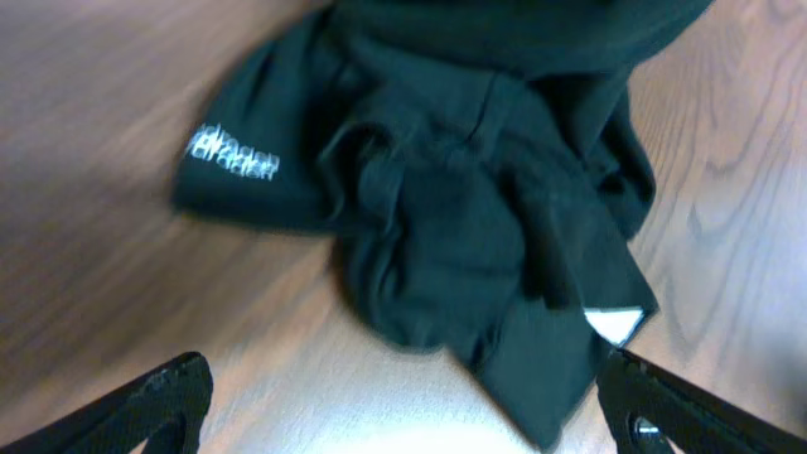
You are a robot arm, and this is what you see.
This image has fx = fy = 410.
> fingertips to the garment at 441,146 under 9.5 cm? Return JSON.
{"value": false}
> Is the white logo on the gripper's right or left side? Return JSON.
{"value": "left"}
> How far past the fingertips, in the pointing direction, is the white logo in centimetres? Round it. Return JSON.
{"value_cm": 11}
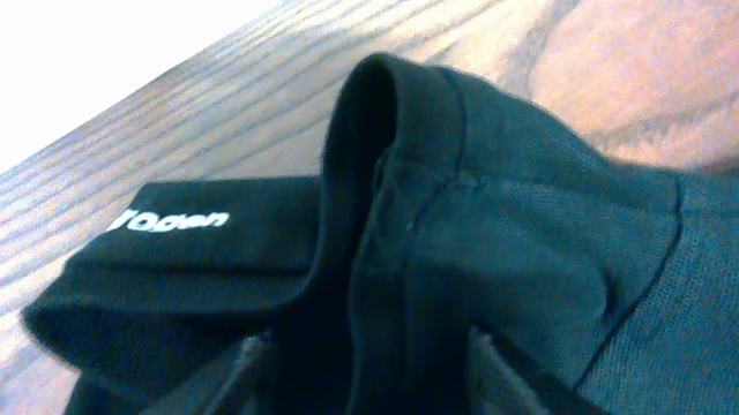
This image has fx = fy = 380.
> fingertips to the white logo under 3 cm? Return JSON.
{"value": false}
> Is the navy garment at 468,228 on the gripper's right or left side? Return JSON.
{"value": "right"}
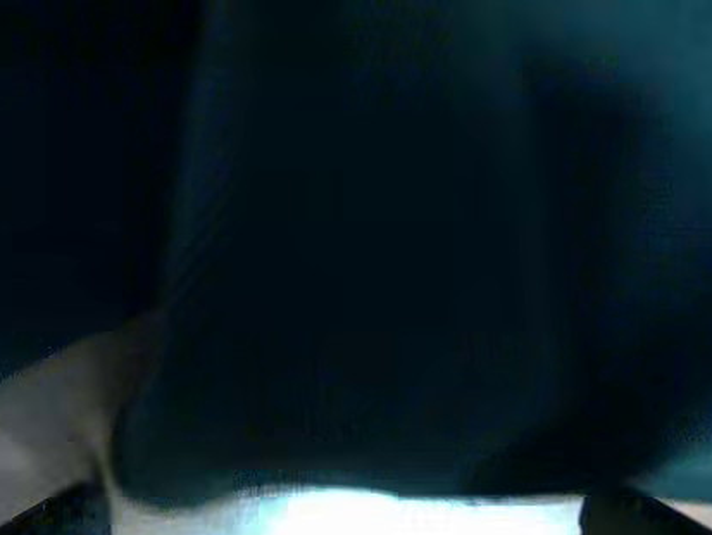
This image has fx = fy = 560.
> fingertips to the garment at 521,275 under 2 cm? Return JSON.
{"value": false}
